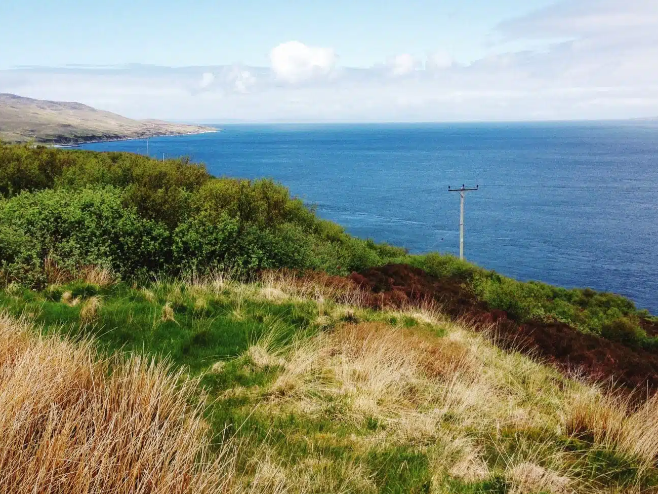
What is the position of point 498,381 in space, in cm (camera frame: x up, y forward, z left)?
(-206, 756, -260)

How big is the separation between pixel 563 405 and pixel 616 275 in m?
53.0

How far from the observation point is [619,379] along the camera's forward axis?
32.3 feet

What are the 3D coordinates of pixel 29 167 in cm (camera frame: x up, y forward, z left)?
(398, 2416, 1499)

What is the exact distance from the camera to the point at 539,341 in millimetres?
12362

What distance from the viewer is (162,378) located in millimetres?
4894

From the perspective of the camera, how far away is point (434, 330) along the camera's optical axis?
33.9 feet

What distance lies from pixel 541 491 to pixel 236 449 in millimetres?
2693

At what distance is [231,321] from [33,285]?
14.3 feet

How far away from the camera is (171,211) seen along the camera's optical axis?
1598 cm

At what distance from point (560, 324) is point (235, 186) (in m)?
13.3

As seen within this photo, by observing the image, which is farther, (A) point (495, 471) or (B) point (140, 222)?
(B) point (140, 222)

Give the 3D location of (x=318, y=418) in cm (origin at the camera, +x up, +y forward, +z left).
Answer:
(-193, 551, 12)

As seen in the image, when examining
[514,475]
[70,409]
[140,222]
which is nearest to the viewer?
[70,409]

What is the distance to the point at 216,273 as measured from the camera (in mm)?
11951

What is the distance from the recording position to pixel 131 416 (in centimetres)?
373

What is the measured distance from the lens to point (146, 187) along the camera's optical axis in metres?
17.7

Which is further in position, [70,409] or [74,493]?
[70,409]

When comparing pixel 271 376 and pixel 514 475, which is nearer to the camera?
pixel 514 475

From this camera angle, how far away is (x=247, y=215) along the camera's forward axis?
19090mm

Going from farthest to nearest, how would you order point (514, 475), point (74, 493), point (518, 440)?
1. point (518, 440)
2. point (514, 475)
3. point (74, 493)

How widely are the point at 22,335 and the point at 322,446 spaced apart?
3.76 m

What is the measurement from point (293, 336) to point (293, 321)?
42.5 inches
